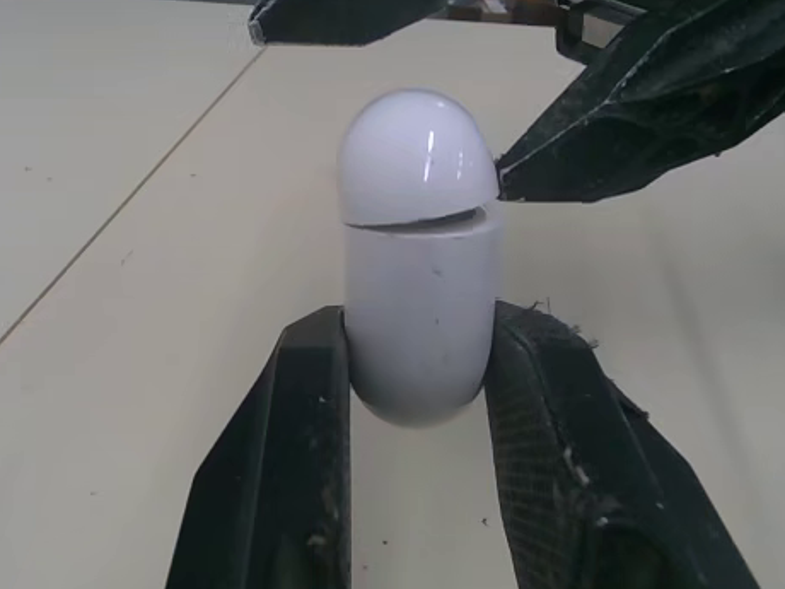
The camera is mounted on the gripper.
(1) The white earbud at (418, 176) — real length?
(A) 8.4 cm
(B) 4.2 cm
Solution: B
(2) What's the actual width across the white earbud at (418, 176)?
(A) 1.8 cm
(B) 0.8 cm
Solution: A
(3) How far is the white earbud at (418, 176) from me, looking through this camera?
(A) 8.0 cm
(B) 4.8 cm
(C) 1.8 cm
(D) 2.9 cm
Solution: A
